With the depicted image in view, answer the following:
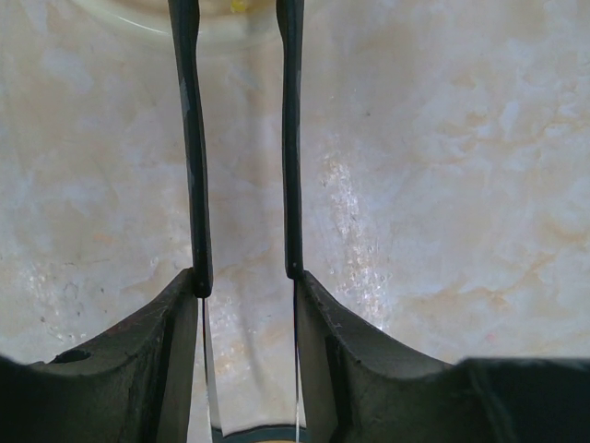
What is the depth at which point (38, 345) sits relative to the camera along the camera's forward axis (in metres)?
0.20

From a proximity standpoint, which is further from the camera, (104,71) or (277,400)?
(277,400)

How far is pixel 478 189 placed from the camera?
204 millimetres

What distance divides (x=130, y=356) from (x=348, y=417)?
1.55 inches

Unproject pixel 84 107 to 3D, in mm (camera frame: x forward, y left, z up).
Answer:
(180, 100, 54)

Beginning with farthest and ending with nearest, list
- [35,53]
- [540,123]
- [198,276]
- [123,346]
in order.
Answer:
[540,123] > [35,53] > [198,276] > [123,346]

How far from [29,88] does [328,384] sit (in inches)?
7.42

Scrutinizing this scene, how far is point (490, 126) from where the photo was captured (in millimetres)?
199

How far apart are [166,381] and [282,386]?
0.473 feet

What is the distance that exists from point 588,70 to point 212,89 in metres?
0.18

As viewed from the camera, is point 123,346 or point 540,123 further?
point 540,123

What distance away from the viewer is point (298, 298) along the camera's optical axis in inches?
5.22

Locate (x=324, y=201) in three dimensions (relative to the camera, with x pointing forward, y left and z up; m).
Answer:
(0.198, -0.014, 0.010)

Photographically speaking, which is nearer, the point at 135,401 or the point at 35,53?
the point at 135,401

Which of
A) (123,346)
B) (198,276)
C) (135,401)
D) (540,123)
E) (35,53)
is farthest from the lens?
(540,123)

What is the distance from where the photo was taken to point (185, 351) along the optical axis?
0.10 m

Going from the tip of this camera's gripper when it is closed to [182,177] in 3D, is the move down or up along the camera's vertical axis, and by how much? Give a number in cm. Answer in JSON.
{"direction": "up", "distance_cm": 4.3}

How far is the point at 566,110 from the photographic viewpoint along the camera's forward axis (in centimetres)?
20.1

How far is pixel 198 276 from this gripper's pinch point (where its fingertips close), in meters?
0.02

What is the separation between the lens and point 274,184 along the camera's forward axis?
7.63 inches

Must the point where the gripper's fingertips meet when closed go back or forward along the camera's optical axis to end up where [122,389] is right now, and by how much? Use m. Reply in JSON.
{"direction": "back", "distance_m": 0.096}

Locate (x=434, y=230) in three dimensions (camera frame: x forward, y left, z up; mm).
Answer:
(205, -69, -4)

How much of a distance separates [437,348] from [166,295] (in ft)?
0.52

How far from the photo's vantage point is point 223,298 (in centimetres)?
20.0

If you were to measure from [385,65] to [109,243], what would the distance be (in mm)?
158

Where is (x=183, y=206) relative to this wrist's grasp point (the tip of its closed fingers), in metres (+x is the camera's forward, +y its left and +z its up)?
(0.043, 0.037, 0.029)

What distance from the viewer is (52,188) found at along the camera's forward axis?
0.18m
